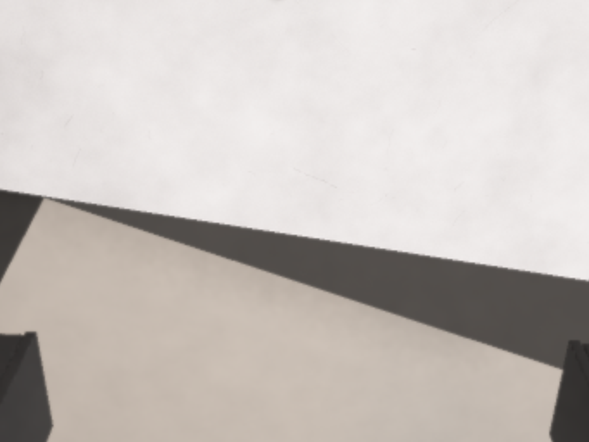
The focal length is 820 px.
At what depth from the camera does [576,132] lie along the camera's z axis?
18.27 inches

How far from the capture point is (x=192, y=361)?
1663 millimetres

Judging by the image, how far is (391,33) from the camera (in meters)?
0.434

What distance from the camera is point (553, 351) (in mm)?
549

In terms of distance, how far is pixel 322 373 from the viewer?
1.682 meters

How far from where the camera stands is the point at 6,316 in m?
1.601

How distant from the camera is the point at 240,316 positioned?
5.264 feet

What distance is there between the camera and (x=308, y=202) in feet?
1.599

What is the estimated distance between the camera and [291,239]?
0.501 meters

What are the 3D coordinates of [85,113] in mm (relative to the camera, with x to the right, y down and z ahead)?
(-115, -60, 457)
